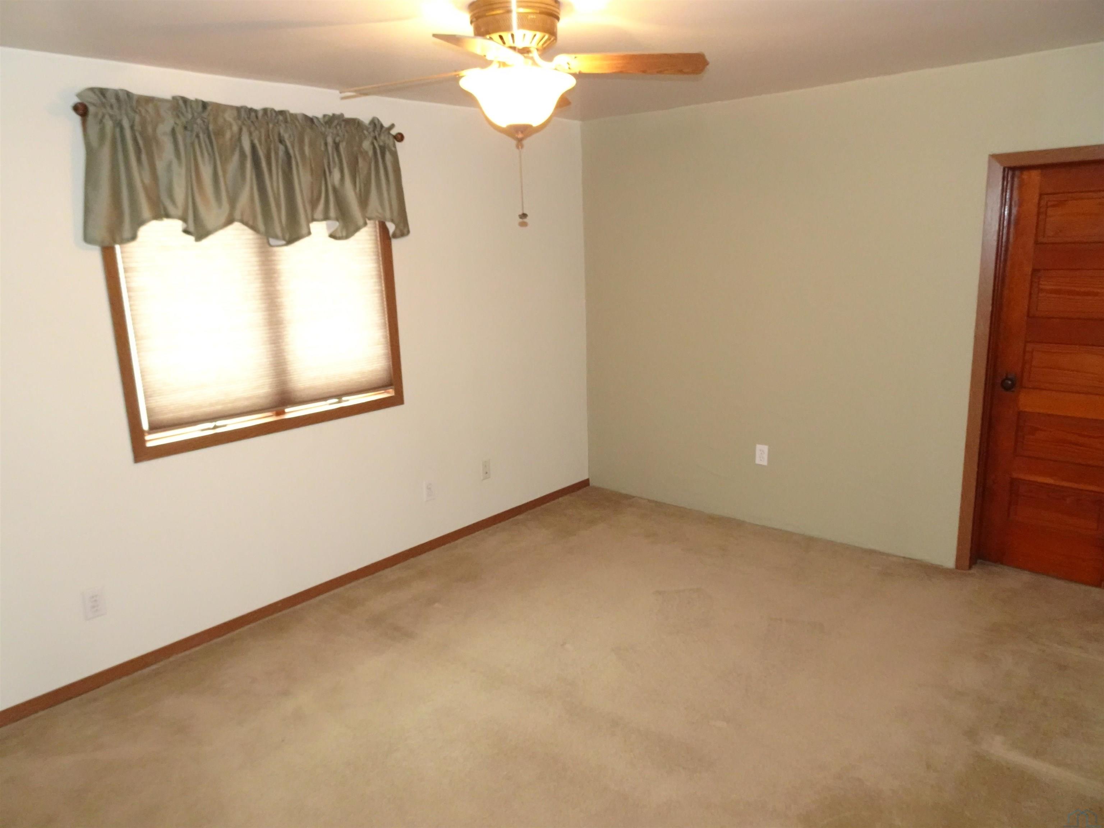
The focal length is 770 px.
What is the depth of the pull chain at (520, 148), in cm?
224.1
